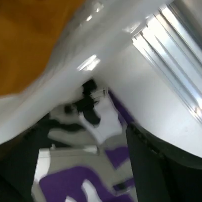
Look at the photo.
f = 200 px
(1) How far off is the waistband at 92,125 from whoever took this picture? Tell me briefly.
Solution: It's 24.7 cm away.
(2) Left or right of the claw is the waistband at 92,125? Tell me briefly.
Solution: Easy: right.
